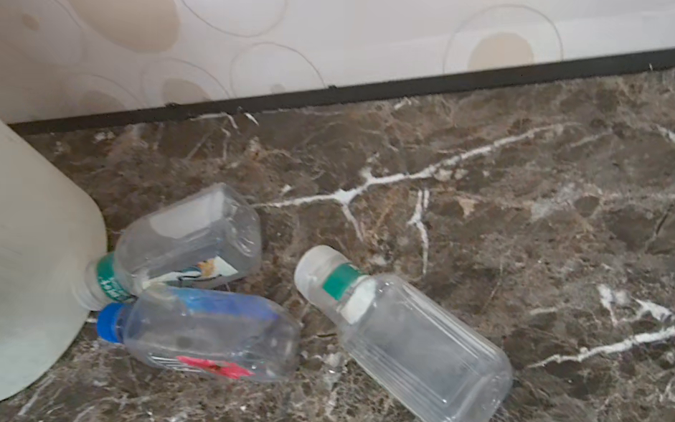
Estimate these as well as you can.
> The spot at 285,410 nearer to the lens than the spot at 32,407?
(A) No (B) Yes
B
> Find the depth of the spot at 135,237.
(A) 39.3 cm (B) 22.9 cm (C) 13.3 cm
A
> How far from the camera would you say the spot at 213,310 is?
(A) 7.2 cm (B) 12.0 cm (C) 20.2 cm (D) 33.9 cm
D
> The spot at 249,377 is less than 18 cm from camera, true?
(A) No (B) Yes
A
